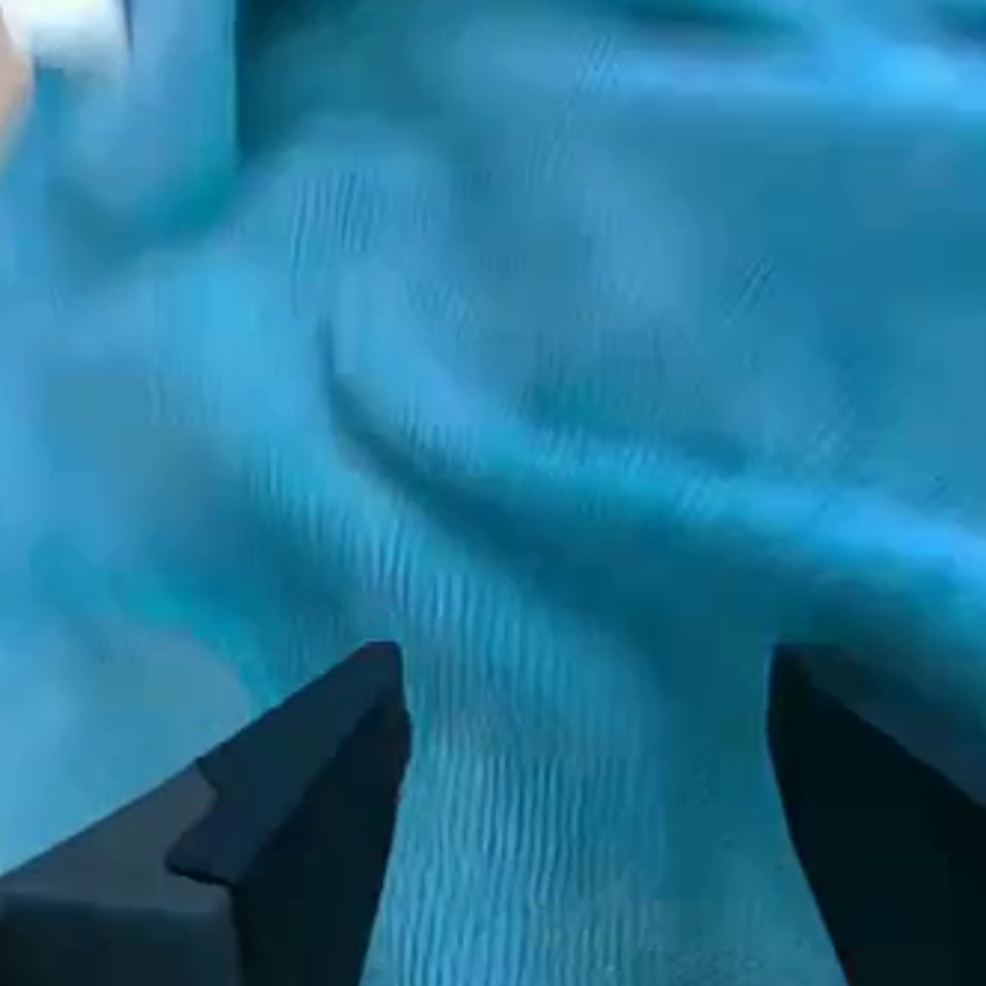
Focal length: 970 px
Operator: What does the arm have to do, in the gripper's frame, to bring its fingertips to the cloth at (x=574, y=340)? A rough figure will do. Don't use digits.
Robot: Left by zero centimetres, up by three centimetres, forward by four centimetres.
